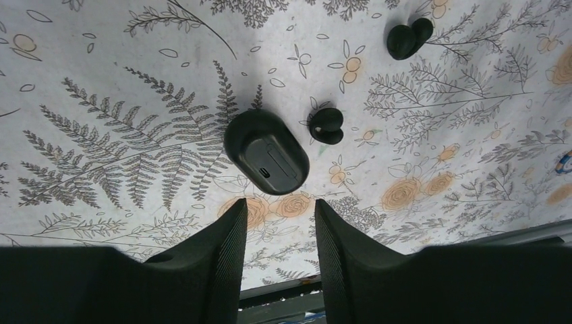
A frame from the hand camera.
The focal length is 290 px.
| the black oval charging case camera range | 0.167 m |
| the black oval charging case - width | 0.037 m |
